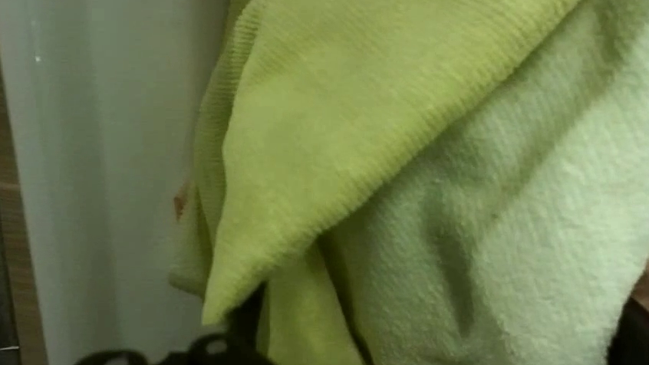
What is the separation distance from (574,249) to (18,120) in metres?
0.16

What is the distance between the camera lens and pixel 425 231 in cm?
14.8

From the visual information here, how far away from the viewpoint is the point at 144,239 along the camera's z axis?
0.23m

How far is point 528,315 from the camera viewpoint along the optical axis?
0.13 metres

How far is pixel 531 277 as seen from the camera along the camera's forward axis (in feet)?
0.43

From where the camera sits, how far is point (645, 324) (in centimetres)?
12.7

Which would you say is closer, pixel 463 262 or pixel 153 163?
pixel 463 262

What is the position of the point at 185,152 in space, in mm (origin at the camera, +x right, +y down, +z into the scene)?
(-61, -13, 245)

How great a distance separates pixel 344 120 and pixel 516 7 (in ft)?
0.15

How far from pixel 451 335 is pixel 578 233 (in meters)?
0.04

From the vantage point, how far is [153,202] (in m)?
0.23

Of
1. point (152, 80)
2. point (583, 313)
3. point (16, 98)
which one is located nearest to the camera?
point (583, 313)

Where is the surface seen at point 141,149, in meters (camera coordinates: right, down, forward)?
(-0.071, -0.013, 0.217)

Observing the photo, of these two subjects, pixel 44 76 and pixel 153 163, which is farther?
pixel 153 163

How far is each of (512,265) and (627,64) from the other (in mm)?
53

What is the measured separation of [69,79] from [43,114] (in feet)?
0.05

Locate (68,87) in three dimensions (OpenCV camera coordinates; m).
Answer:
(-0.080, -0.030, 0.177)

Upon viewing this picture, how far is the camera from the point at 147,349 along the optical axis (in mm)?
233

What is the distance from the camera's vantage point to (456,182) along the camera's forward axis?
14.4 cm

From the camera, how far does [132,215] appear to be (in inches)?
8.51

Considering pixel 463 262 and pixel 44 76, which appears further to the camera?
pixel 44 76

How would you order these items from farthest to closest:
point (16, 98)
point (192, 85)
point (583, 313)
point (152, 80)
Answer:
point (192, 85) > point (152, 80) > point (16, 98) > point (583, 313)
